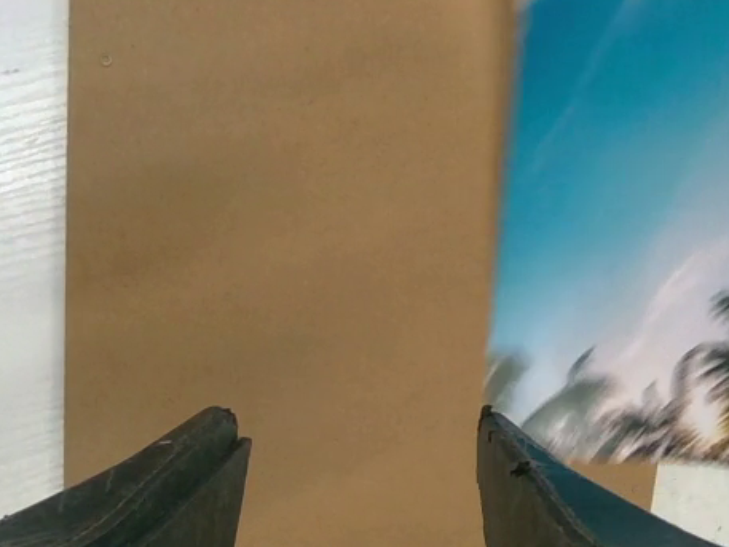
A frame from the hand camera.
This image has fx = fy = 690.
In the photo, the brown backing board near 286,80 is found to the left of the gripper.
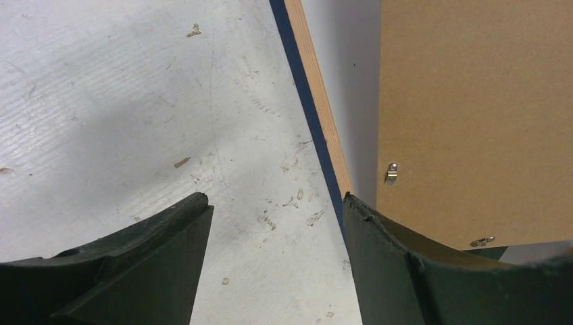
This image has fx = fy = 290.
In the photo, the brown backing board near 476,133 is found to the right of the gripper.
